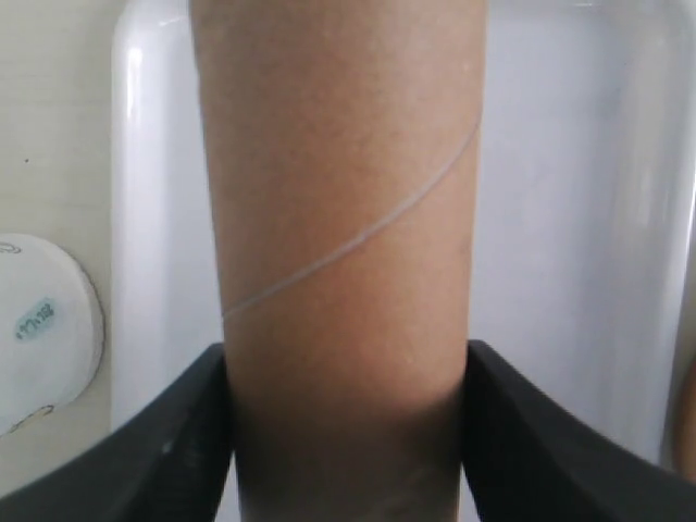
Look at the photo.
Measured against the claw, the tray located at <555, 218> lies right.
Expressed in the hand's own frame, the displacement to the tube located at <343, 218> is 0 mm left, 47 mm up and 26 mm back.
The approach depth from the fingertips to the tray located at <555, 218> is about 59 mm.
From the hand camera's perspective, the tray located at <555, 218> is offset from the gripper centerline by 19 mm up.
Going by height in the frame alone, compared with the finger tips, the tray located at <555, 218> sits higher.
